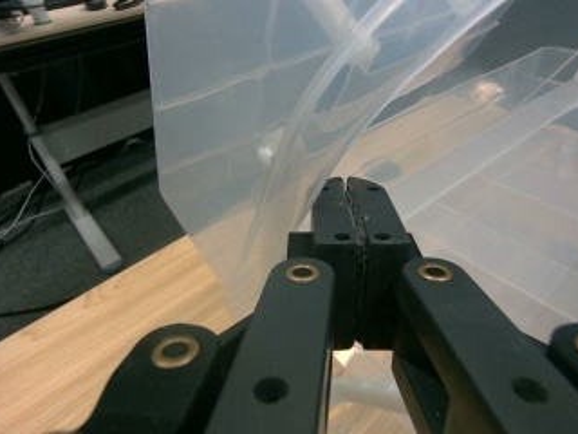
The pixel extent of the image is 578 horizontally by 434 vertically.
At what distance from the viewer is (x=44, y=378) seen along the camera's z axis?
0.32m

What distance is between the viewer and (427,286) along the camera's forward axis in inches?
2.81

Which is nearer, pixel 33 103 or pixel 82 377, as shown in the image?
pixel 82 377

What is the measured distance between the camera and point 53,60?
0.87m

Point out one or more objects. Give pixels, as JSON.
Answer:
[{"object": "clear plastic side panel", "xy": [232, 136]}]

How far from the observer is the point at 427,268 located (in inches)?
3.03

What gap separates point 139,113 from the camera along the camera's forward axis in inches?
62.95

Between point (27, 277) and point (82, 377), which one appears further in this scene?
point (27, 277)

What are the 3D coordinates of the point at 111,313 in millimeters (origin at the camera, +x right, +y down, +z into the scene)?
(-159, 87, 363)

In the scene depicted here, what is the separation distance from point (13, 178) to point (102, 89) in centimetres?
53.9

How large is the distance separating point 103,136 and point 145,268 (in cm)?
132.0

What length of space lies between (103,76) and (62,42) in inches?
37.06

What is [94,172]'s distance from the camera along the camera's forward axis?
6.232 feet

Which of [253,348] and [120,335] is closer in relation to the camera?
[253,348]

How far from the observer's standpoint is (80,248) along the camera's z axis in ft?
4.88

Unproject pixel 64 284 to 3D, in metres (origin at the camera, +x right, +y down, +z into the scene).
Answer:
(-0.744, 0.226, 1.350)

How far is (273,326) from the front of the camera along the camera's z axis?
6.3 cm

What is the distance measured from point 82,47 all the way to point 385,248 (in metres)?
1.02
